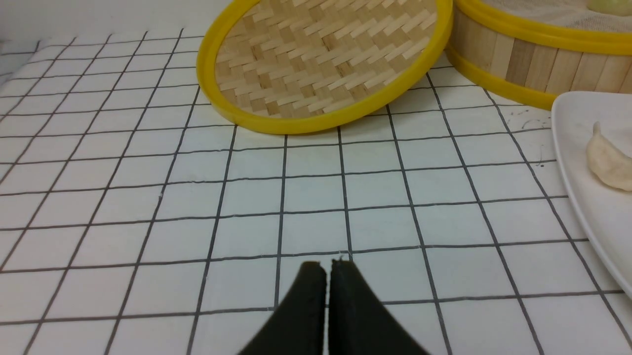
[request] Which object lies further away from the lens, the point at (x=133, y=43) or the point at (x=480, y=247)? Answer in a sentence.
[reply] Of the point at (x=133, y=43) and the point at (x=480, y=247), the one farther from the camera is the point at (x=133, y=43).
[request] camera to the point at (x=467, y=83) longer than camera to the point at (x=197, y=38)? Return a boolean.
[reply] False
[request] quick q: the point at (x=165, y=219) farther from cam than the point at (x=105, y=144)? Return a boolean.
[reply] False
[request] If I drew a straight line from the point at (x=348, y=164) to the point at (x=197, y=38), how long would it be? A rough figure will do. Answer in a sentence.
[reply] The distance from the point at (x=348, y=164) to the point at (x=197, y=38) is 28 cm.
